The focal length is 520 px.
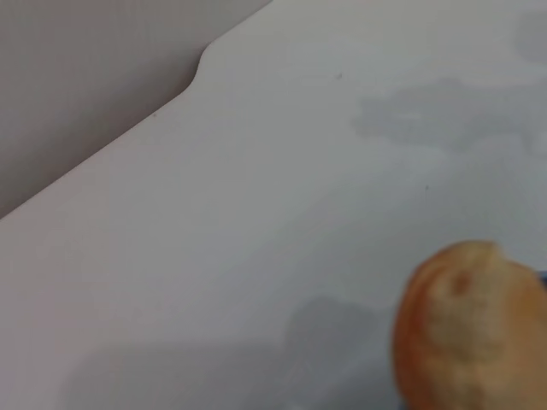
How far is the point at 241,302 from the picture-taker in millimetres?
274

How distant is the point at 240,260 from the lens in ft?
0.95

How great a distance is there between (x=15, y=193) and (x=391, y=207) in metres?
0.23

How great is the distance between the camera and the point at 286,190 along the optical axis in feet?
1.05

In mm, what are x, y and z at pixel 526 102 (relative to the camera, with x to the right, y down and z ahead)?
(181, -73, 369)

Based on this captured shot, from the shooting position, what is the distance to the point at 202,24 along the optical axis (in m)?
0.39

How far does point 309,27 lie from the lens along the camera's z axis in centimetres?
41.9

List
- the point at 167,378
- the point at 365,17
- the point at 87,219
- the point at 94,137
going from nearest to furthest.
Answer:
the point at 167,378, the point at 87,219, the point at 94,137, the point at 365,17

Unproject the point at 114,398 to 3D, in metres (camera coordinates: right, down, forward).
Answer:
(-0.071, 0.089, 0.244)

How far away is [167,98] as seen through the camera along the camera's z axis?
15.80 inches

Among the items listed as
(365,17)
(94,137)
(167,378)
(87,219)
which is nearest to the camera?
(167,378)

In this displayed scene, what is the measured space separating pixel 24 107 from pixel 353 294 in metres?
0.22

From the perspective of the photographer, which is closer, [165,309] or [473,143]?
[165,309]

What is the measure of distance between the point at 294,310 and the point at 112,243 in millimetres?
109

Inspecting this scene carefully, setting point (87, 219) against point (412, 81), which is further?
point (412, 81)

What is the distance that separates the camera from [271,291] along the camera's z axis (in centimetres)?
27.8

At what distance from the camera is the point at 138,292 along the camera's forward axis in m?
0.28

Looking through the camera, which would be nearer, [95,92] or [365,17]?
[95,92]

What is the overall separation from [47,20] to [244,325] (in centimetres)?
19.7

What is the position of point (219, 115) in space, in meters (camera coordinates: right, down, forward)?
(-0.033, -0.063, 0.358)

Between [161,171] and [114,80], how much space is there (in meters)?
0.07

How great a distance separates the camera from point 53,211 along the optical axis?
30.7 centimetres

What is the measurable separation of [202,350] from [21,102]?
176mm
